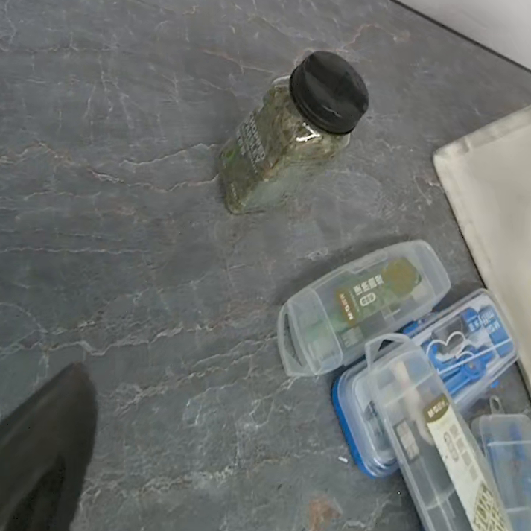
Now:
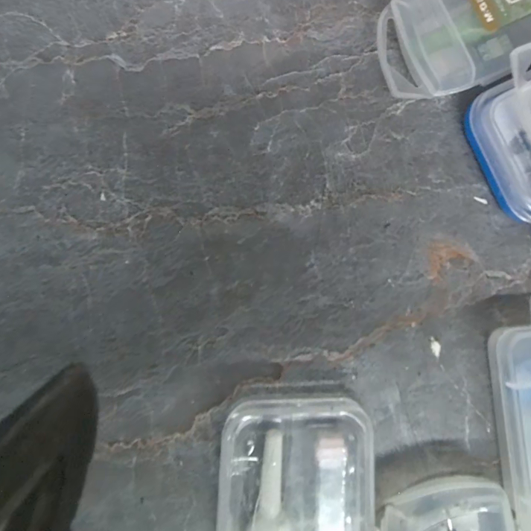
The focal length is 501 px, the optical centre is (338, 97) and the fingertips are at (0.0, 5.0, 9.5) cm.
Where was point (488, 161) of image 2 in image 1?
[349, 425]
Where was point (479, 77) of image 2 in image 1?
[344, 359]
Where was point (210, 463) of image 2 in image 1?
out of view
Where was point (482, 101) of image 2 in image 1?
[346, 378]
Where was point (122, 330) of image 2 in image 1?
out of view
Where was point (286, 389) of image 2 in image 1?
out of view
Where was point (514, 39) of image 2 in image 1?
[364, 331]
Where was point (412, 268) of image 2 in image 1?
[297, 524]
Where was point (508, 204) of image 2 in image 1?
[362, 461]
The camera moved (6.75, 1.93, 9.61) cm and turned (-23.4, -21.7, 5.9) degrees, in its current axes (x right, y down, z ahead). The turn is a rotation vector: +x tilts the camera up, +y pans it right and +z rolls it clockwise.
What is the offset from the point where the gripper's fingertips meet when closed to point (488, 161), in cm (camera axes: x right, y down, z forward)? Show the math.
Match in image 1: (349, 425)
Lens distortion: small
Without the rotation = (349, 425) rotated by (23.4, 21.7, -5.9) degrees = (557, 186)
Parallax in x = 557 − 488 = 69 px
Pixels from centre = 557 − 338 = 219 px
Depth = (focal length × move right − pixels from centre × move ahead) ÷ parallax = (501 × 6.75 − 219 × 9.61) ÷ 69 = (3381.75 − 2104.59) ÷ 69 = 1277.16 ÷ 69 = 18.5 cm
Right of the camera ≈ 5.6 cm
Down from the camera ≈ 2.2 cm
Offset = (right, down, depth) − fingertips = (5.6, 2.2, 18.5) − (0.0, 5.0, 9.5) = (5.6, -2.8, 9.0) cm
Would the fingertips close on that exact spot? no
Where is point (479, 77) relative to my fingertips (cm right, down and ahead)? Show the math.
Match in image 1: (344, 359)
Lens distortion: small
Without the rotation = (344, 359) rotated by (23.4, 21.7, -5.9) degrees = (551, 132)
Parallax in x = 551 − 479 = 72 px
Pixels from centre = 551 − 338 = 213 px
Depth = (focal length × move right − pixels from centre × move ahead) ÷ parallax = (501 × 6.75 − 213 × 9.61) ÷ 72 = (3381.75 − 2046.93) ÷ 72 = 1334.82 ÷ 72 = 18.5 cm
Right of the camera = (x − centre x) × depth ÷ focal length = (479 − 338) × 18.5 ÷ 501 = 5.2 cm
Down from the camera = (y − centre y) × depth ÷ focal length = (77 − 97) × 18.5 ÷ 501 = -0.7 cm
Offset = (right, down, depth) − fingertips = (5.2, -0.7, 18.5) − (0.0, 5.0, 9.5) = (5.2, -5.7, 9.0) cm
Would the fingertips close on that exact spot? no
